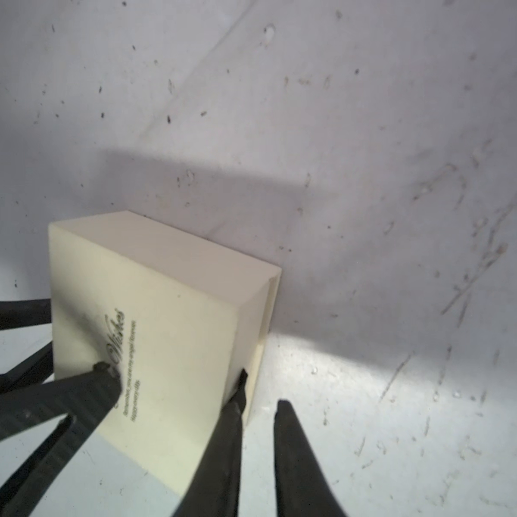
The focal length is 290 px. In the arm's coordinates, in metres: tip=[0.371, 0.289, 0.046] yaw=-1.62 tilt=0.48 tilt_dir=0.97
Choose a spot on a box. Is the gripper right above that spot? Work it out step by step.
Box: at (167, 313)
Going straight down, the gripper lands at: (284, 369)
Error right in the picture ≈ -0.026 m
Error up in the picture ≈ 0.034 m
Picture right, in the arm's axes = (cos(yaw), sin(yaw)) = (cos(-1.62), sin(-1.62)) = (-0.049, -0.999)
Picture up, in the arm's axes = (-sin(yaw), cos(yaw)) = (0.999, -0.049)
Move = error right × picture right + error up × picture up = -0.026 × (-0.049, -0.999) + 0.034 × (0.999, -0.049) = (0.035, 0.024) m
Goal = tip + move = (0.371, 0.289) + (0.035, 0.024) = (0.406, 0.313) m
Length of the move = √(0.035² + 0.024²) = 0.042 m
Lined up (within 0.02 m)? 0.042 ≥ 0.02, so no
